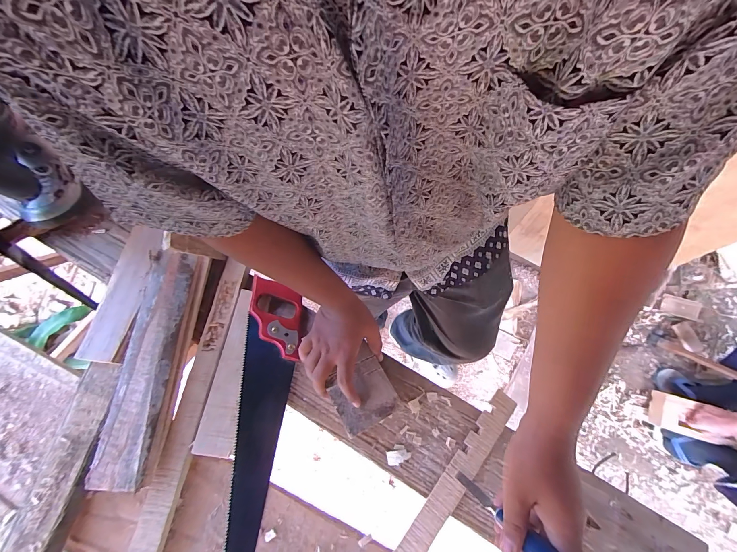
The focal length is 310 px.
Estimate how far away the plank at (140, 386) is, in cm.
48.3
